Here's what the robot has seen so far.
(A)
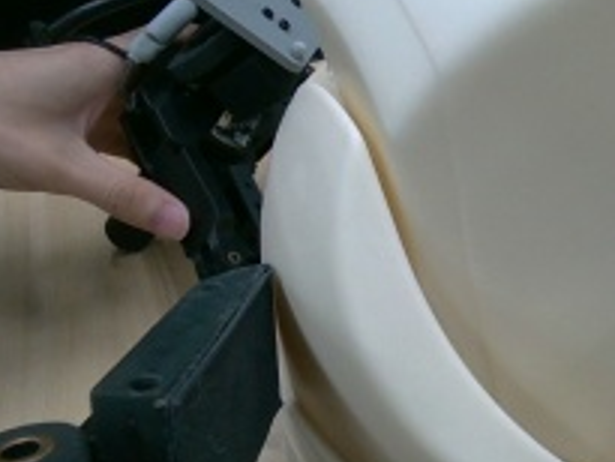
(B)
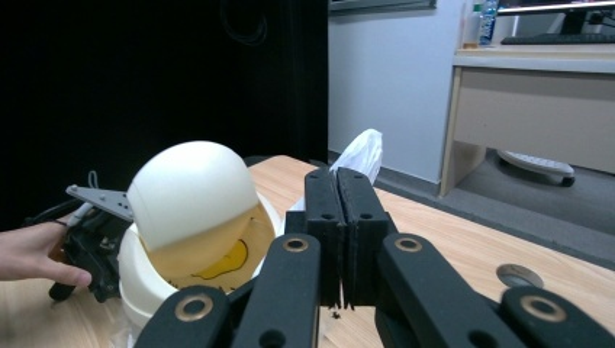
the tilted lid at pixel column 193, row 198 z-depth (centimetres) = 22
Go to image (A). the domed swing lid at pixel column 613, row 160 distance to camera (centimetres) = 9
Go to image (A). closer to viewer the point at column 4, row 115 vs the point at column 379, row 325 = point at column 379, row 325
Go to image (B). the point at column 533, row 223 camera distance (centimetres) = 145
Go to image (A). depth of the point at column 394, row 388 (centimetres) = 8
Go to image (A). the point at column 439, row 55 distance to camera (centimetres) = 9
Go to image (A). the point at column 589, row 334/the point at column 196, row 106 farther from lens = point at column 196, row 106
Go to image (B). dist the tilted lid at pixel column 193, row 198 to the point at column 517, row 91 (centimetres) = 148
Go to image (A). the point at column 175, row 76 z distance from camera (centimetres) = 27
